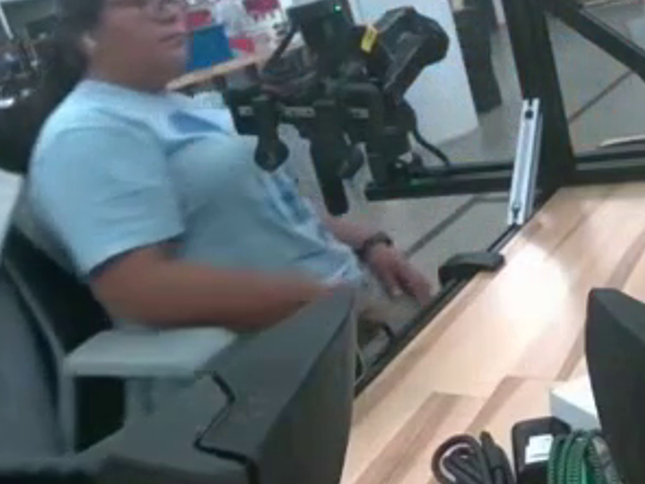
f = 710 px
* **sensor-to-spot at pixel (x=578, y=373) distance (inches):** 17.6
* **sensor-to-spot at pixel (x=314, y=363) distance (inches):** 3.2
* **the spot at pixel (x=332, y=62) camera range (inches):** 33.4
